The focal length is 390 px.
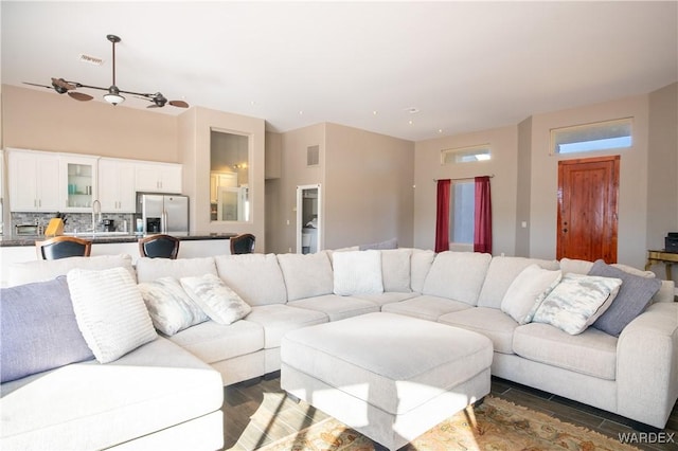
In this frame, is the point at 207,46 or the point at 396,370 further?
the point at 207,46

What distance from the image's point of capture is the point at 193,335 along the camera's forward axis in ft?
8.41

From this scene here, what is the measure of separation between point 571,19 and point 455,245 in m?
6.08

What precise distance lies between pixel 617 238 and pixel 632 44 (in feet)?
10.7

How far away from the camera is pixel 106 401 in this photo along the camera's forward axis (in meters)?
1.61

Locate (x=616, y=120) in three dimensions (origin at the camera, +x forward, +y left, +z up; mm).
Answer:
(6352, -4502, 1713)

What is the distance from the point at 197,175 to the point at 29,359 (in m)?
5.57

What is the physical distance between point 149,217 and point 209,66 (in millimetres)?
3130

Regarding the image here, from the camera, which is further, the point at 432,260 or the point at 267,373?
the point at 432,260

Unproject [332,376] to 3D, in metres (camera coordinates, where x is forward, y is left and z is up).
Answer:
(2.19, 0.04, -0.85)

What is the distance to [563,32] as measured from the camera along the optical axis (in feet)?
13.2

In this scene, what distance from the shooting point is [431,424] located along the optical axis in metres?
2.08

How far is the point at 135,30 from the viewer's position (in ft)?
13.4

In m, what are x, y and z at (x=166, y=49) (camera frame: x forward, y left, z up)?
(4.54, 2.00, 2.05)

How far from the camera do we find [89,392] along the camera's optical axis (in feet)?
5.41

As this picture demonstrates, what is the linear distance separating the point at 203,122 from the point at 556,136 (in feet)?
20.9

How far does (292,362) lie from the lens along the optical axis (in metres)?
2.46

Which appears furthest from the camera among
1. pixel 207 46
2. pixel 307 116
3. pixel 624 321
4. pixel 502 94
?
pixel 307 116

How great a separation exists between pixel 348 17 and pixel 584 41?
263cm

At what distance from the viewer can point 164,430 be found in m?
1.73

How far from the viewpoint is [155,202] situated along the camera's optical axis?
6.91 metres

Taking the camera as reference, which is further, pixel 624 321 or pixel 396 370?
pixel 624 321

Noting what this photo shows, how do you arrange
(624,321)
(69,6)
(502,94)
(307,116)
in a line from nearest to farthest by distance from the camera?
(624,321) → (69,6) → (502,94) → (307,116)
